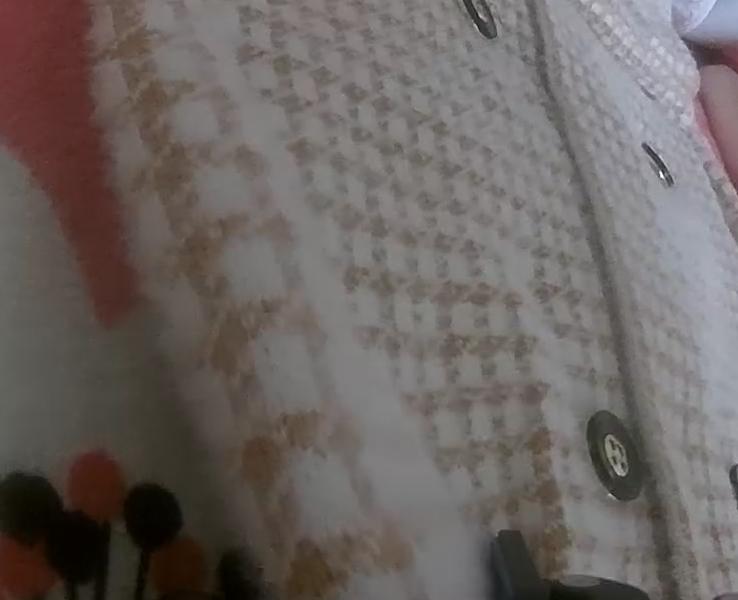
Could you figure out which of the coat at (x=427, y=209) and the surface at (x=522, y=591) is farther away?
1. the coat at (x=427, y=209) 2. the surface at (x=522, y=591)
1
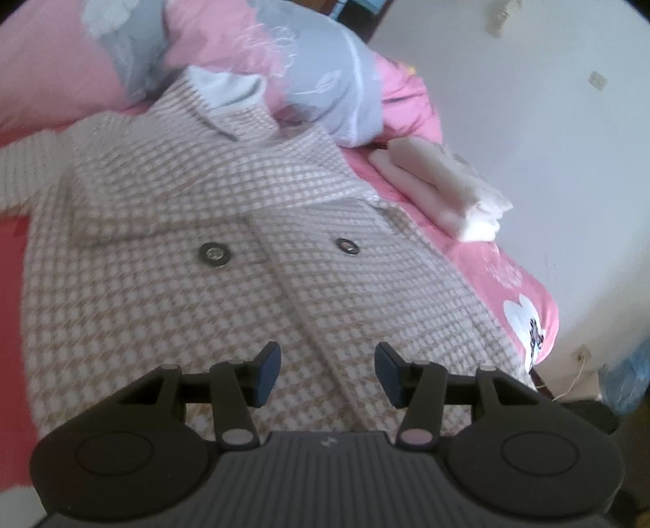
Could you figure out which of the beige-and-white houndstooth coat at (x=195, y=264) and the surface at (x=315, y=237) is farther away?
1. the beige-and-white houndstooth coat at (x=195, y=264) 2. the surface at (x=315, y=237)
2
